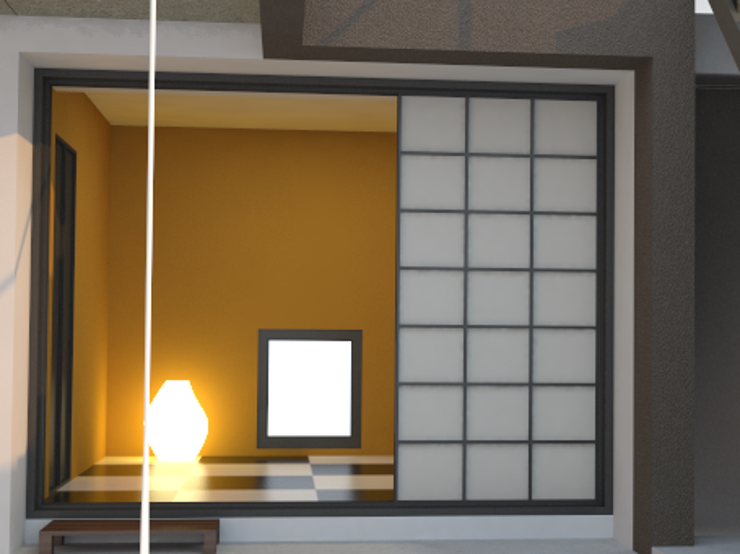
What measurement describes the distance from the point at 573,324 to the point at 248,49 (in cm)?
191

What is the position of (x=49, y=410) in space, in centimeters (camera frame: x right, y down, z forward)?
(-149, 62, 681)

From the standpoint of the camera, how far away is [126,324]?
29.7 ft

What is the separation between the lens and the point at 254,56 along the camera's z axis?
5.99 m

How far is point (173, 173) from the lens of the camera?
910 cm

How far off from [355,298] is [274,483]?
2.00m

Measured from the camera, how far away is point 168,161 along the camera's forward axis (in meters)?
9.10

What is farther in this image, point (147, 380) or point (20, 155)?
point (20, 155)

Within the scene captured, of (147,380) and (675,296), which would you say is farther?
(675,296)

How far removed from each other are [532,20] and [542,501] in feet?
7.10

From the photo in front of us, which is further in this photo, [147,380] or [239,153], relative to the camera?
[239,153]

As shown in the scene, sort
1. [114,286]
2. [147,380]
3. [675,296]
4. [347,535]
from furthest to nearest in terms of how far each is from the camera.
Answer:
[114,286], [347,535], [675,296], [147,380]

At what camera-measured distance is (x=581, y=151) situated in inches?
257

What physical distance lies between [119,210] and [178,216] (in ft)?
1.18

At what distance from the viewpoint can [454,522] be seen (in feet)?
20.7

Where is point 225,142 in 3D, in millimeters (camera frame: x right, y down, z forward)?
(-908, -851, 9127)

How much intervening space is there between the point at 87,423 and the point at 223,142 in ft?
6.73

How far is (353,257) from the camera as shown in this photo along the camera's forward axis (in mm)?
9147

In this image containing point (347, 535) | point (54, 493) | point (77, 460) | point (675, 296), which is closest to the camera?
point (675, 296)

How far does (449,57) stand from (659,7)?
88 centimetres

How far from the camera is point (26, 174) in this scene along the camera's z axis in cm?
614

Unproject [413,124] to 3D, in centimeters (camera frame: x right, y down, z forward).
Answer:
(20, -69, 649)

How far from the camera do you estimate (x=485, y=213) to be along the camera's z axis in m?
6.49
